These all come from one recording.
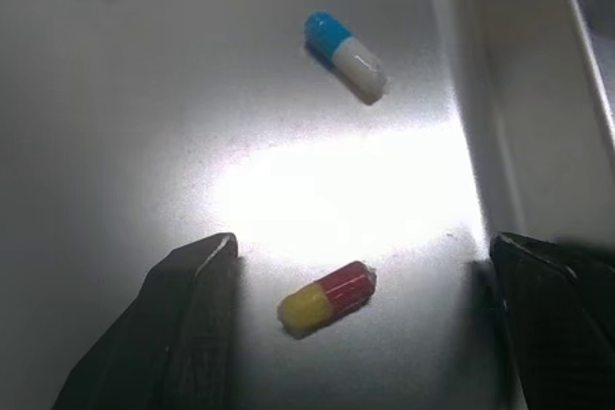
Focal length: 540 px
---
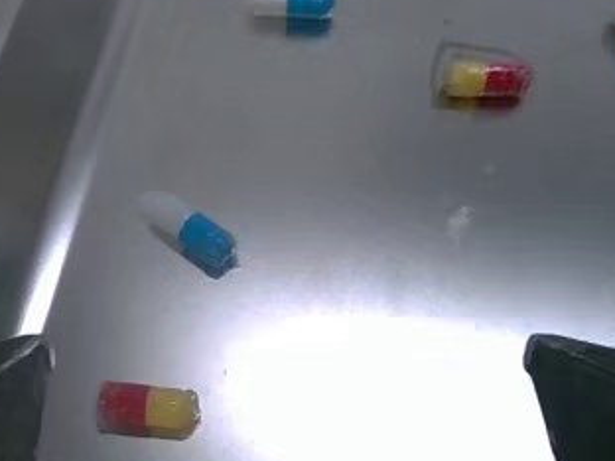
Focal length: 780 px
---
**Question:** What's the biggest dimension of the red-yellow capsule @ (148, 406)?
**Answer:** 2.1 cm

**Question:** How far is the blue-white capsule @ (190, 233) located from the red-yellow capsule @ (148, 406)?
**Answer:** 3.9 cm

